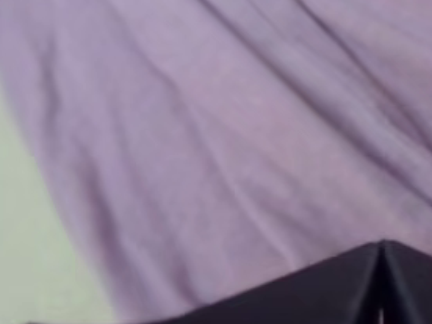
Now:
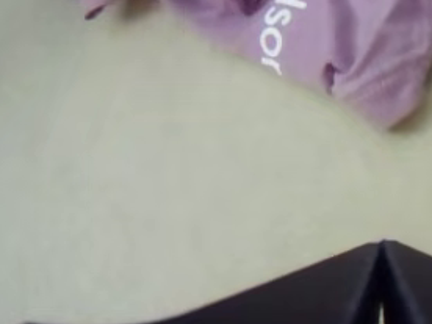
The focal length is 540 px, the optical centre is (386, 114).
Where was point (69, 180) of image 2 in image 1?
out of view
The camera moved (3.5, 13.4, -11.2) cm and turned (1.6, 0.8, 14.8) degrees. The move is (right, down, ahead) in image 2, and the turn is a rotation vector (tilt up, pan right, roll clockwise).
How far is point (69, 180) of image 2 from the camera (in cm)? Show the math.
Match in image 1: out of view, so can't triangulate
Estimated depth ≈ 27.2 cm
